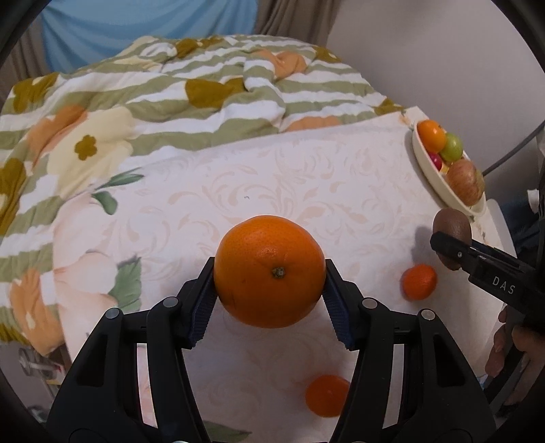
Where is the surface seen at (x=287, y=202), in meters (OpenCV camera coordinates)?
(0.014, -0.005, 0.187)

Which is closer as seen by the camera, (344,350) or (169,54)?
(344,350)

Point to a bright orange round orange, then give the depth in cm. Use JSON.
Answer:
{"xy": [269, 273], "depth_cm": 8.3}

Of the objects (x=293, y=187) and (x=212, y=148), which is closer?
(x=293, y=187)

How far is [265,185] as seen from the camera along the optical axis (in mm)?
192

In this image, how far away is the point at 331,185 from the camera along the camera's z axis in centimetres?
20.6

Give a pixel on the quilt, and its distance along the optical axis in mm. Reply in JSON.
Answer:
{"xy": [204, 92], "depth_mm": 473}

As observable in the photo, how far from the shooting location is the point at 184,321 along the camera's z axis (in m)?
0.064

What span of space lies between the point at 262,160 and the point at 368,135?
168mm

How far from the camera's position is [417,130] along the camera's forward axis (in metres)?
0.265

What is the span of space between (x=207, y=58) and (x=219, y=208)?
0.768 meters

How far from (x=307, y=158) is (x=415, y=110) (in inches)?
13.50

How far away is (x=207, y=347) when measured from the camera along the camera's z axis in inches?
4.77

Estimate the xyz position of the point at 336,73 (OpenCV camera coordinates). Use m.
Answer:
(0.271, -0.568, 0.716)

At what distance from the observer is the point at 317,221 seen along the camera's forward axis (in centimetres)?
18.4

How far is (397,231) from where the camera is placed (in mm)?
196

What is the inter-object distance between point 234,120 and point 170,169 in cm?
27.4

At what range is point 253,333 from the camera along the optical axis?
13.2cm

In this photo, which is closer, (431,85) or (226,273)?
(226,273)
